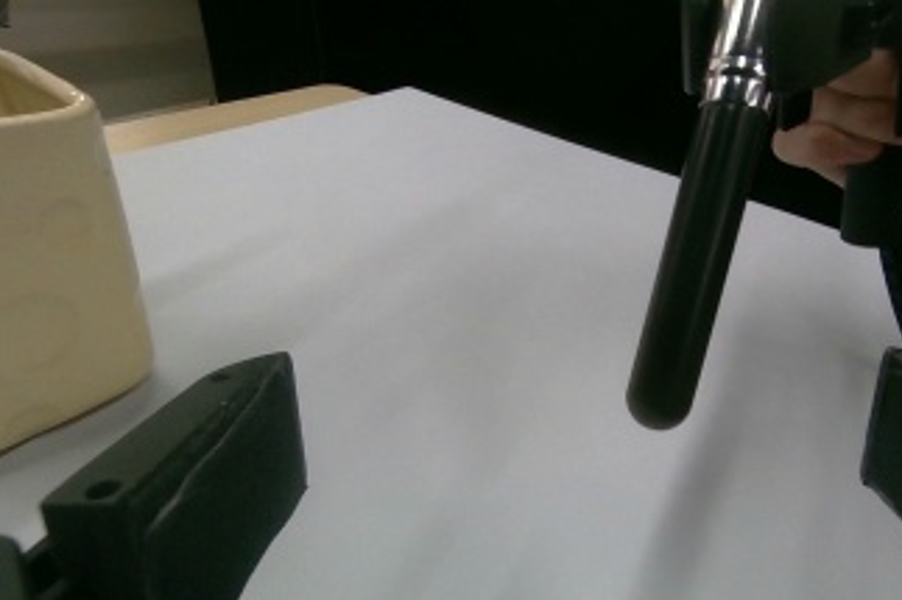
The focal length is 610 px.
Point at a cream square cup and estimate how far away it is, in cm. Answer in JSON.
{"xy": [40, 319], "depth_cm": 18.6}
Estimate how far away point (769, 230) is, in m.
0.475
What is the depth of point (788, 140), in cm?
22.2
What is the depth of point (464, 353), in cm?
28.8
